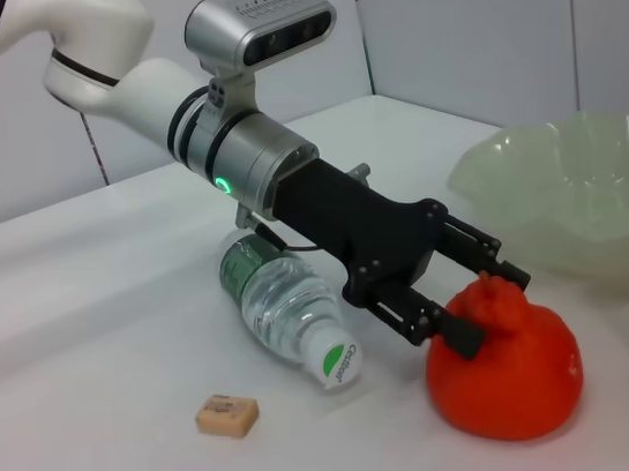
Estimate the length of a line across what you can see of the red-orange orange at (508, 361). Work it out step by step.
True span ≈ 7.6 cm
Edges: (477, 436), (534, 304)
Span in the image = sqrt((534 - 477)^2 + (436 - 304)^2) = 144 px
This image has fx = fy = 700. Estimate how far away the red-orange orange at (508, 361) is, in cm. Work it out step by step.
Distance from the camera = focal length * true span / span in the image = 700 * 7.6 / 144 = 36.9 cm
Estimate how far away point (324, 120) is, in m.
0.972
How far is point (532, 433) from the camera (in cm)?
36.0
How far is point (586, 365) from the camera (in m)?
0.412
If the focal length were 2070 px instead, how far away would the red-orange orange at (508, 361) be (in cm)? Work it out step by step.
Distance from the camera = focal length * true span / span in the image = 2070 * 7.6 / 144 = 109.2 cm
